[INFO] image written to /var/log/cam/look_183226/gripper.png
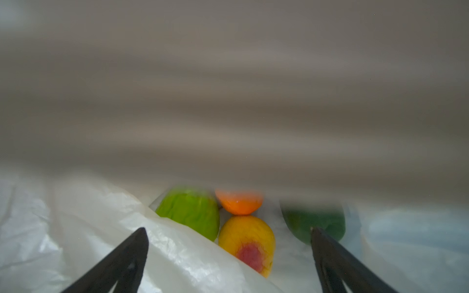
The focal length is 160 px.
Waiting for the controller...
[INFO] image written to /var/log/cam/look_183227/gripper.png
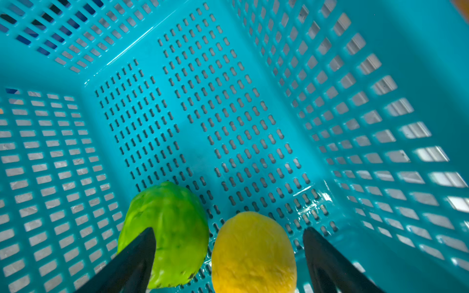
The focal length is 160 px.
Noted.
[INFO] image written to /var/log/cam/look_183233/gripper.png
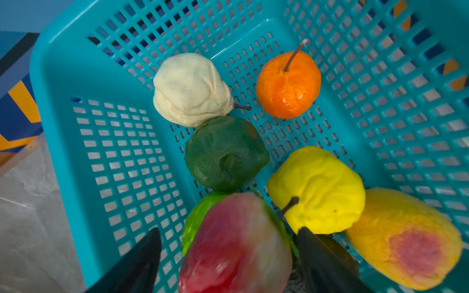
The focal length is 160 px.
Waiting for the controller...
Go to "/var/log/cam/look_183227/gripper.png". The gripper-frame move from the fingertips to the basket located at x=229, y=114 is 0.002 m left, 0.037 m up and 0.103 m forward.
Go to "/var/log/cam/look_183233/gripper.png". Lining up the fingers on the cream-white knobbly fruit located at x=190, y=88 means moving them 0.037 m left and 0.063 m up.
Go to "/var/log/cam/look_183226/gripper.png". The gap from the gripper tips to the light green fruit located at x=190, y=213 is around 0.127 m.
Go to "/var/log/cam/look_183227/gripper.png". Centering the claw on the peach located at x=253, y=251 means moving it 0.015 m right and 0.014 m down.
